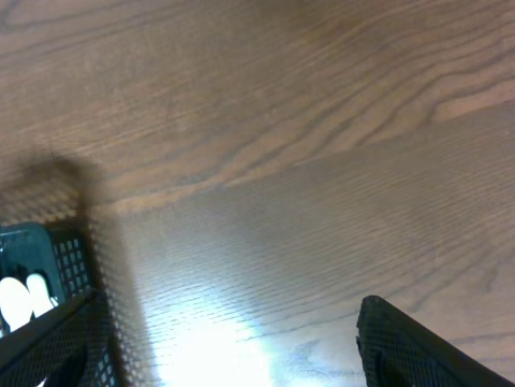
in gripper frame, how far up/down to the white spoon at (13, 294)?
0.179 meters down
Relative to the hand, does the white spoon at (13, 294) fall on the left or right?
left
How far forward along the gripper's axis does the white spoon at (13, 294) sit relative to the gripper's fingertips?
0.215 meters
